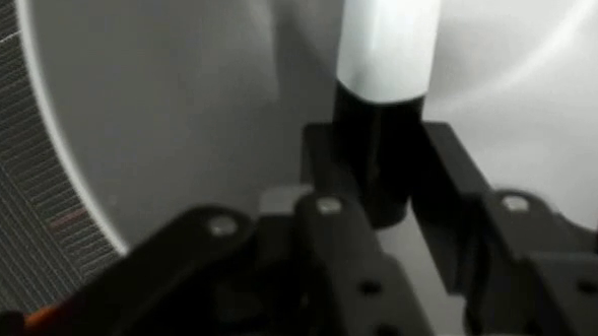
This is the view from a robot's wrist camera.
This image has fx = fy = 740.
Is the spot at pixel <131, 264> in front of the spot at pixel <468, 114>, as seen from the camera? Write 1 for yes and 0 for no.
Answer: 1
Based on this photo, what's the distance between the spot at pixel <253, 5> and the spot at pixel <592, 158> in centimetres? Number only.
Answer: 9.1
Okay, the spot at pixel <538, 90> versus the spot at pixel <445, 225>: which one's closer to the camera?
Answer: spot at pixel <445, 225>
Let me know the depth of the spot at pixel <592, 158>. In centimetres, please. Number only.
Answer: 18.9
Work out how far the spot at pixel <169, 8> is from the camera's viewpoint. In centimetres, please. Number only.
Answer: 14.6
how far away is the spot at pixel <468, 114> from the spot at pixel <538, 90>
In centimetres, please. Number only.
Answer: 1.8
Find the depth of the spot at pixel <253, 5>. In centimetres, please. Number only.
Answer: 17.1
